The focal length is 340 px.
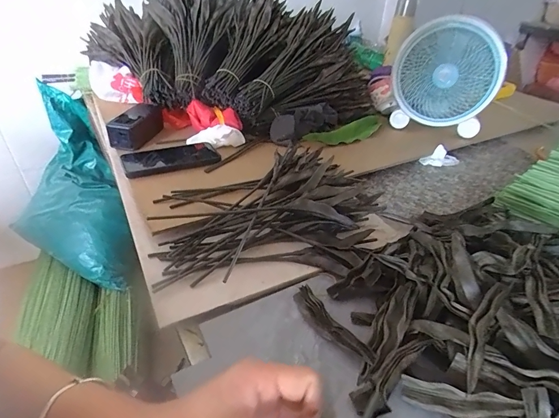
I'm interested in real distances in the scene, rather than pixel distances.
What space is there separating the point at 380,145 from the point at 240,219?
0.399 metres

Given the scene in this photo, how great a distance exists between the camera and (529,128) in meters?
0.938

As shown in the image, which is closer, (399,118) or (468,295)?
(468,295)

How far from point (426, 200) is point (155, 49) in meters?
0.670

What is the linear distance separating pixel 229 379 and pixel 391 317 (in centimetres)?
20.6

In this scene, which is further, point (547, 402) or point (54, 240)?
point (54, 240)

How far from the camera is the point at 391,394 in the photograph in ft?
1.039

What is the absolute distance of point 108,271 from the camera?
1.064 metres

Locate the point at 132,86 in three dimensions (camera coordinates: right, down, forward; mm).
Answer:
(-333, -277, 773)

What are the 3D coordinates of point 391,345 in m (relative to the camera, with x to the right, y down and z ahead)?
(0.113, 0.138, 0.345)

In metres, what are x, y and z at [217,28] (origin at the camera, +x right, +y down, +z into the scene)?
(-0.144, -0.421, 0.799)

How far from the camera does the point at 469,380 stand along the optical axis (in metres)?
0.297

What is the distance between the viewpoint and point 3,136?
3.755ft

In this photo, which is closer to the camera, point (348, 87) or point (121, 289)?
point (348, 87)

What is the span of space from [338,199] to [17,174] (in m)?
1.200

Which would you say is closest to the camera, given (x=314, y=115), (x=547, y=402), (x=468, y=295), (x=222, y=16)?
(x=547, y=402)

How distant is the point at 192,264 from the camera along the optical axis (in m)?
0.438

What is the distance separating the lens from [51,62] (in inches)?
44.86

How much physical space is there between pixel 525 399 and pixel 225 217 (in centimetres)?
35.9

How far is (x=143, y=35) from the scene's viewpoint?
78.8cm

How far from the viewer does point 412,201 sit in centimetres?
58.0

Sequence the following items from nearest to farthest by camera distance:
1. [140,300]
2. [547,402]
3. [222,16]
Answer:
[547,402], [222,16], [140,300]

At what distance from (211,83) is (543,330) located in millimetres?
661
